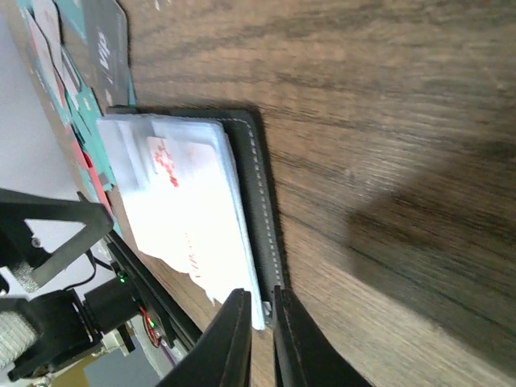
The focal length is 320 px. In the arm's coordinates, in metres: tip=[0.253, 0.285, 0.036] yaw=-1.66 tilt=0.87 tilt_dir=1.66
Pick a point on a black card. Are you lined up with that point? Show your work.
Black card: pixel (105, 16)
Spot straight below the gripper: (317, 267)
Offset right in the picture: about -0.146 m
Offset up in the picture: about 0.069 m
Picture right, in the arm's axes = (cos(yaw), sin(yaw)) = (cos(-1.66), sin(-1.66)) = (-0.089, -0.996)
Picture up, in the arm's axes = (-sin(yaw), cos(yaw)) = (0.996, -0.089)
Move = offset right * picture right + offset up * picture up = -0.146 * (-0.089, -0.996) + 0.069 * (0.996, -0.089) = (0.082, 0.139) m
Goal = tip + move = (0.253, 0.285) + (0.082, 0.139) = (0.335, 0.424) m
Distance to move = sqrt(0.082^2 + 0.139^2) = 0.161 m
Lined up (within 0.02 m)? 0.161 >= 0.02, so no
